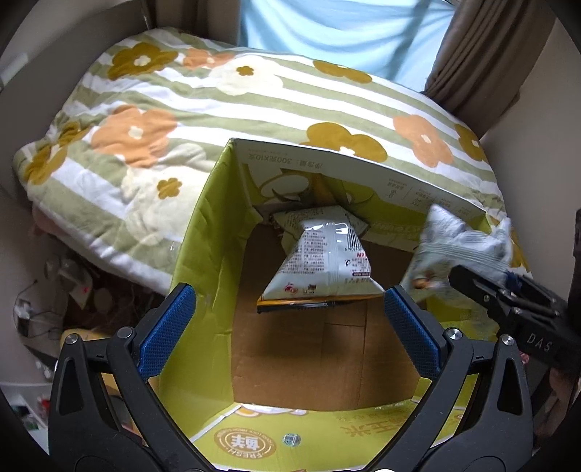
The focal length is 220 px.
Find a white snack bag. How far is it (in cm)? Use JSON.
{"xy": [325, 269], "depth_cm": 18.6}
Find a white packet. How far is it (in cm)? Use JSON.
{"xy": [449, 243], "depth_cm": 16.5}
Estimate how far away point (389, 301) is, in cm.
10.1
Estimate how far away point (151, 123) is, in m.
0.524
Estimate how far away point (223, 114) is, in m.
0.609
